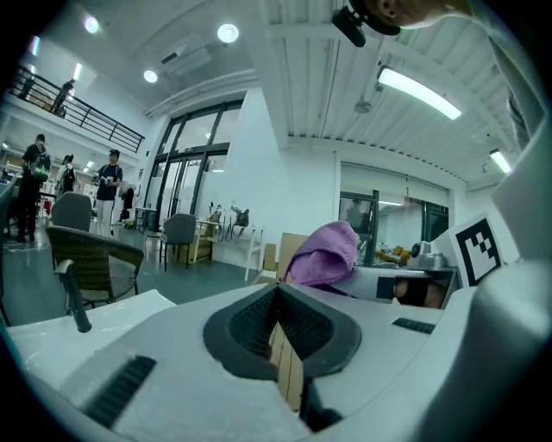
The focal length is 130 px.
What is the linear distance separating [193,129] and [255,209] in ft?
12.627

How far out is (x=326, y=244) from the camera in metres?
0.120

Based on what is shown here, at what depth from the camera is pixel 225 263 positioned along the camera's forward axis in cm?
229.4

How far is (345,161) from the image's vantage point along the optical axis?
249.3 centimetres

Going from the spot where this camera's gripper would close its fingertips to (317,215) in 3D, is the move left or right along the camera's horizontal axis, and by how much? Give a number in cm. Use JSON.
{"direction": "right", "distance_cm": 78.1}

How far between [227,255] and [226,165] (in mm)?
1977

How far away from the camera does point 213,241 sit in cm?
224.0

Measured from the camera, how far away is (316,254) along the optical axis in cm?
11.8

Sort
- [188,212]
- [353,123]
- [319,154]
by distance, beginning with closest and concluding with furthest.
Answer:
[353,123] < [319,154] < [188,212]

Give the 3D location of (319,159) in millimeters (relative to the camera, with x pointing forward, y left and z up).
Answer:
(2462, -896, 1202)

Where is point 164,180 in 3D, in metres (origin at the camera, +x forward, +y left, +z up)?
(3.460, 3.690, 1.230)

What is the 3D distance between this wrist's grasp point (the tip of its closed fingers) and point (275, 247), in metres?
2.312

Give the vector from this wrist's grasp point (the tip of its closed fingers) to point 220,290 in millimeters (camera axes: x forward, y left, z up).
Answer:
(1240, 658, -801)

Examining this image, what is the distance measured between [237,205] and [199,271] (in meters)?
1.446

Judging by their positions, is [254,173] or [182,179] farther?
[182,179]

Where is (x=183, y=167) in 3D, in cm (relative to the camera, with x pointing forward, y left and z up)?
(339.3, 286.0, 157.7)

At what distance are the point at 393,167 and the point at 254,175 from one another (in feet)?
10.110

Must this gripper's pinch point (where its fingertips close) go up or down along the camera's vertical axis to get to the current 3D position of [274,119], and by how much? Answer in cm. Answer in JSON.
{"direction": "up", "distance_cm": 160.0}

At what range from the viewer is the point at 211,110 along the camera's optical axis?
3.495 metres

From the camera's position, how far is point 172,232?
1.423 m

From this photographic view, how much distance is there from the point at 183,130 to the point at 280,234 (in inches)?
198.45

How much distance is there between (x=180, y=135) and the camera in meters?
3.609

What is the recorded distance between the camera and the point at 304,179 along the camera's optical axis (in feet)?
8.107

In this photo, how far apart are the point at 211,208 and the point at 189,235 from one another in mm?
608

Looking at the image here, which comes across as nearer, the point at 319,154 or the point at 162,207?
the point at 319,154

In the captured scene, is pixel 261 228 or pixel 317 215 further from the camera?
pixel 317 215

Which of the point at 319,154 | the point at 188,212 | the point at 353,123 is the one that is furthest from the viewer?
the point at 188,212
